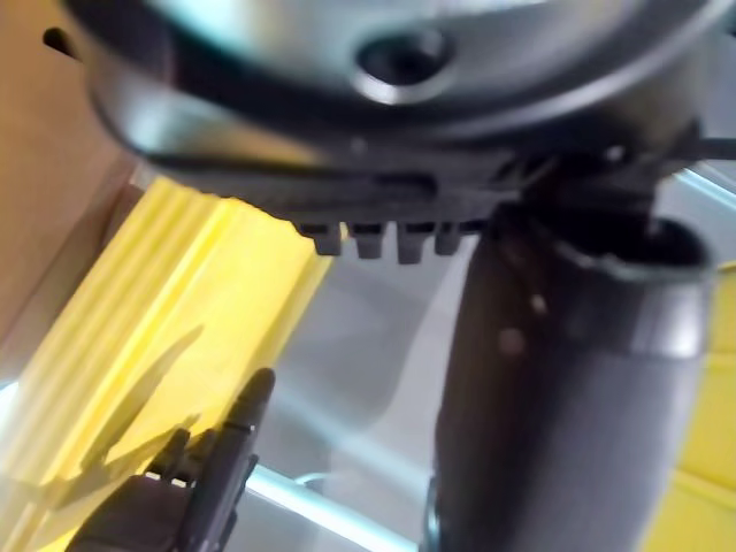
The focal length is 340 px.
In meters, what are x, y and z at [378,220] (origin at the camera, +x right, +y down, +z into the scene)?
(-0.001, -0.017, 0.077)

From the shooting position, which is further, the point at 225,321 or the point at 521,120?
the point at 225,321

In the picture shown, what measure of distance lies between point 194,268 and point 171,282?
0.014 metres

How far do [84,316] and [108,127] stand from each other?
17.3 centimetres

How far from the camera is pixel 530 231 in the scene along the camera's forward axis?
0.051 metres

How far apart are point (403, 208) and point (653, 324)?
0.046 metres

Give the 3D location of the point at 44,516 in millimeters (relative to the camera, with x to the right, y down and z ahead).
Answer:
(-181, 117, 180)

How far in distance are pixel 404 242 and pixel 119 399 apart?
7.23 inches

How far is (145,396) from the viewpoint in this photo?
0.210m

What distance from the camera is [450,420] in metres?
0.069

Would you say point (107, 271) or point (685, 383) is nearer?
point (685, 383)

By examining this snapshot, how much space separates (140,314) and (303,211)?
15.3 cm

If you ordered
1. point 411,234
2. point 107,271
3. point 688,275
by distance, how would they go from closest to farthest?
point 688,275 → point 411,234 → point 107,271

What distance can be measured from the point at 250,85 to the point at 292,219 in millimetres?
32

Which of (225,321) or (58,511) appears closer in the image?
(58,511)

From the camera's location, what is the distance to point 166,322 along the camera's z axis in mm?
189

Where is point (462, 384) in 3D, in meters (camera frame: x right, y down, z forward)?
(0.015, 0.017, 0.065)

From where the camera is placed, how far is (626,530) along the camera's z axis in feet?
0.176

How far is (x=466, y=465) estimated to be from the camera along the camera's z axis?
0.211ft

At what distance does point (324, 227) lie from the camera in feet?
0.311

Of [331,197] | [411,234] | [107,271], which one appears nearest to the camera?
[331,197]

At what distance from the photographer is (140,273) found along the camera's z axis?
17.8 cm

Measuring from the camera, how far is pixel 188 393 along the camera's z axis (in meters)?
0.272
